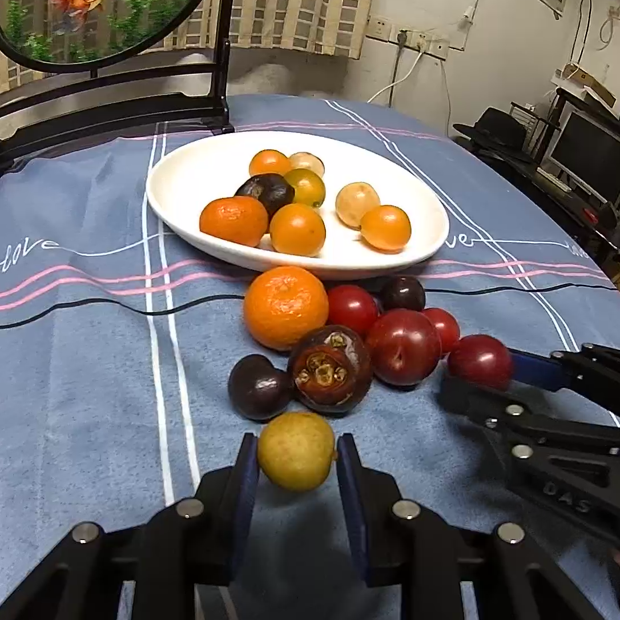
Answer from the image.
If a hand at the photo's centre reaches for the white plate near (181,184), does it go right or left?
Left.
Reading the photo as a north-up map, which of the small yellow fruit near (294,455) or the mandarin near (286,306) would you reach first when walking in from its northern edge?
The mandarin.
Compared with the mangosteen, does the small yellow fruit near (294,455) need the focus ring turned more toward infinity?
No.
